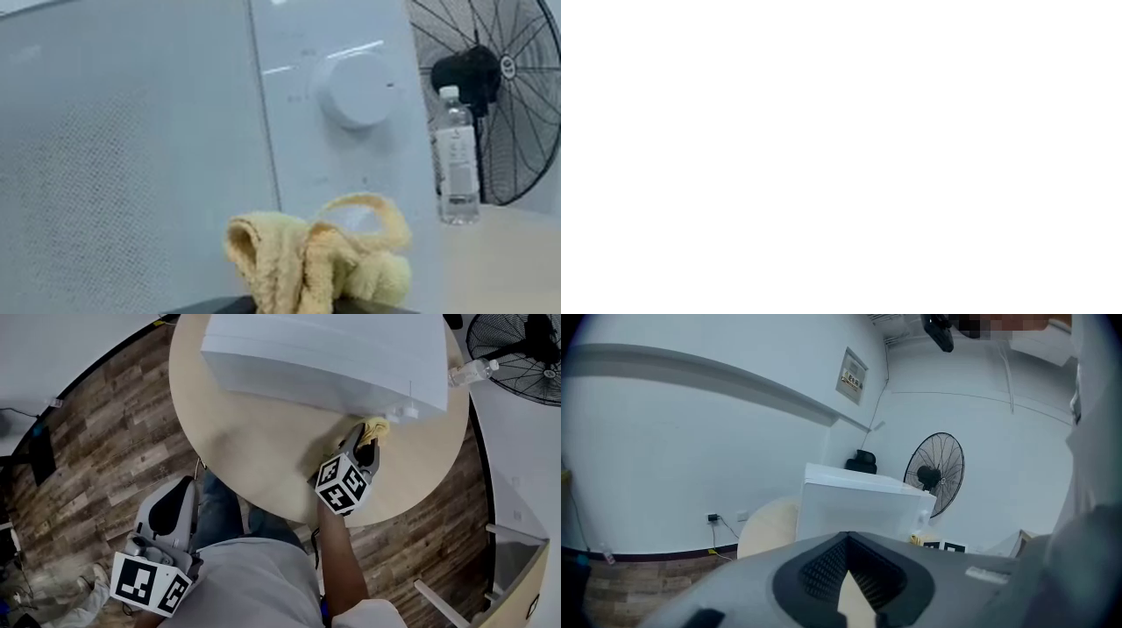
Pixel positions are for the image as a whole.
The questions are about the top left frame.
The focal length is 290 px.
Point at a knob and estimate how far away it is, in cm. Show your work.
Position in the image: (361, 87)
Opposite edges: (351, 54), (362, 129)
Size in the image = sqrt((362 - 351)^2 + (129 - 54)^2) = 76 px
Real size: about 3.7 cm
Depth = focal length * real size / size in the image = 290 * 3.7 / 76 = 14.1 cm
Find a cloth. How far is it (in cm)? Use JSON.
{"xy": [301, 281], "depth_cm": 9.1}
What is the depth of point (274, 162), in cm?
13.9
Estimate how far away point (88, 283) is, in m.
0.119
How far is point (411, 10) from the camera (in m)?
0.748
